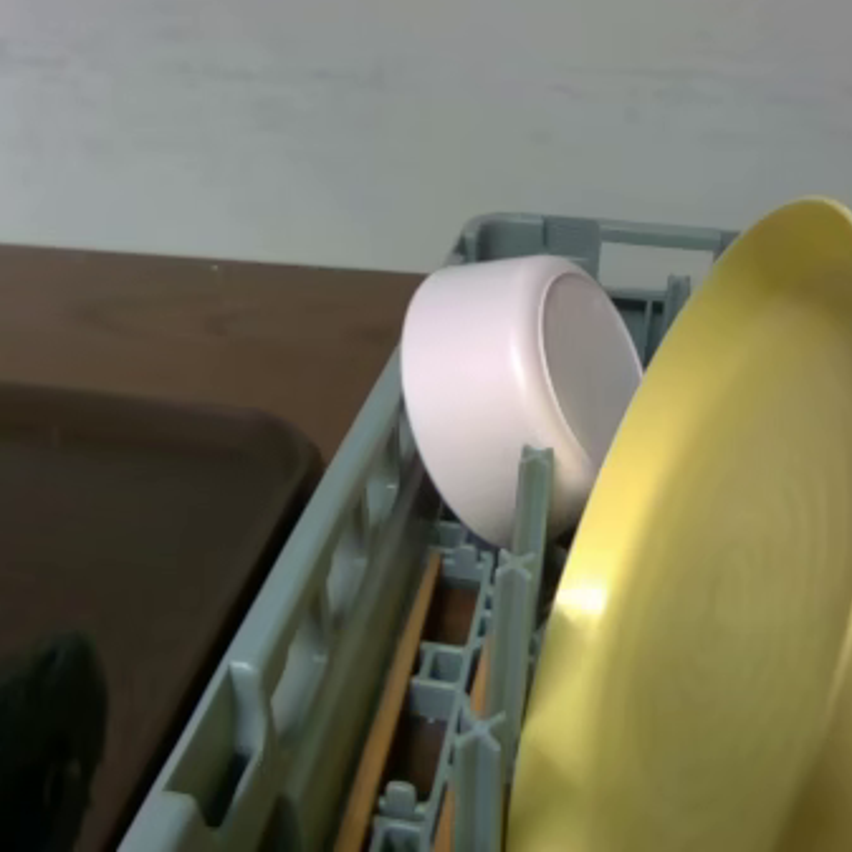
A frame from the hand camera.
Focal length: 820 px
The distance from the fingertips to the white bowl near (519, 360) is 19.1cm.
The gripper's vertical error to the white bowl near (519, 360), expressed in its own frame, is 3.5cm down.
